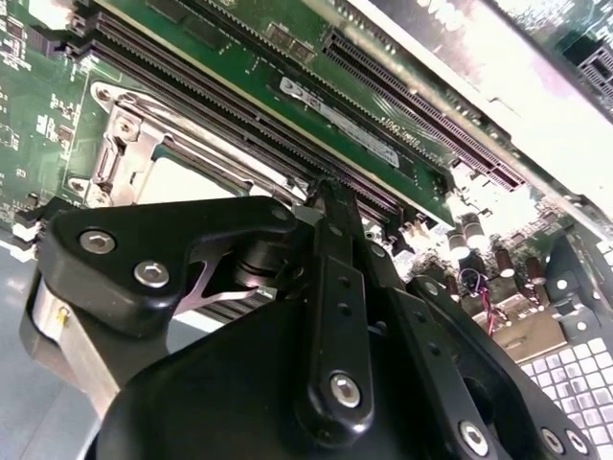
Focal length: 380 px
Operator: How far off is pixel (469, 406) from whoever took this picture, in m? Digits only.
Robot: 0.071
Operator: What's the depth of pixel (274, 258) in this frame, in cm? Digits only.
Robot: 11.2
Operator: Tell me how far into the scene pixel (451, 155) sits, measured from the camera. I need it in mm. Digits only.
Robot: 147
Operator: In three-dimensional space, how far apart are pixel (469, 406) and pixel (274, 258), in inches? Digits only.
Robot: 2.5
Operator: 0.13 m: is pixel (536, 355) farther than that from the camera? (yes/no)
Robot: yes
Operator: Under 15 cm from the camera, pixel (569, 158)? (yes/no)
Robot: yes
